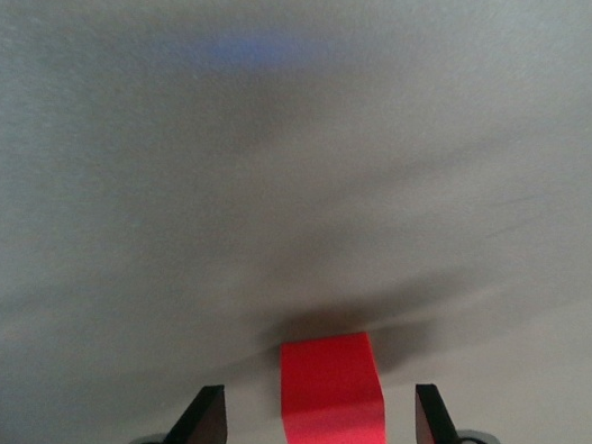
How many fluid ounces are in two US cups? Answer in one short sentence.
Two US cups hold 16 US fluid ounces.

How far is the red cube at (333,405) from my fingertips? [mm]
21 mm

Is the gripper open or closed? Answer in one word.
Open

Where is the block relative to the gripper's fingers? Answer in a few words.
Between the two fingers

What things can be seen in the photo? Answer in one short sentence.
There is a red block on a plain grey surface, with two dark gripper fingers at the bottom edge.

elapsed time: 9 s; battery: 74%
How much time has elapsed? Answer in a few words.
9 seconds

